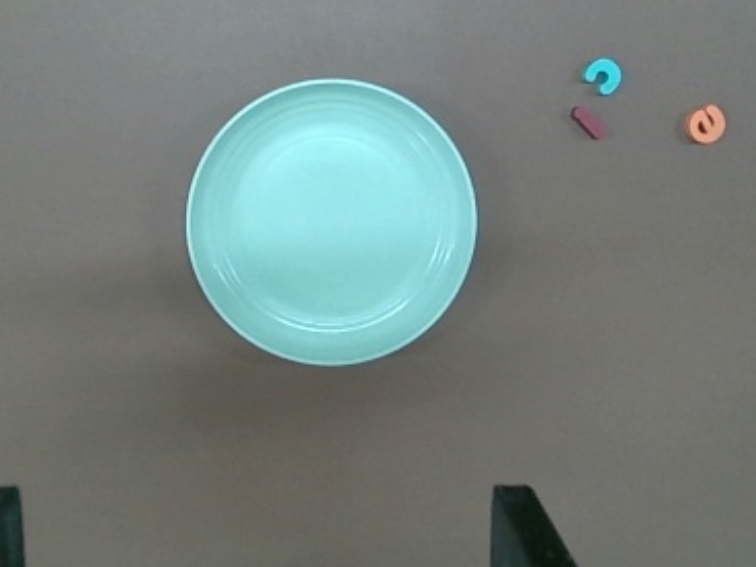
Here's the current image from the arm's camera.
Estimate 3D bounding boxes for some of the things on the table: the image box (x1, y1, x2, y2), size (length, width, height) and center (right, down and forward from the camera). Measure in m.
mint green plate: [186, 80, 477, 366], [0.192, 0.192, 0.022], [-0.032, -0.042, 0.551] m

